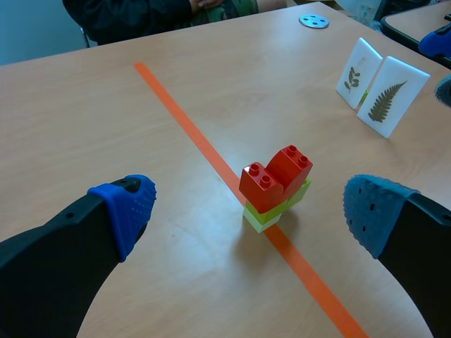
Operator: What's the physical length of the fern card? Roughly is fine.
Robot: 4 inches
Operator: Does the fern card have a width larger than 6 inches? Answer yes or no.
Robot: No
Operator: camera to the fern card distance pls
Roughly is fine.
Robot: 16 inches
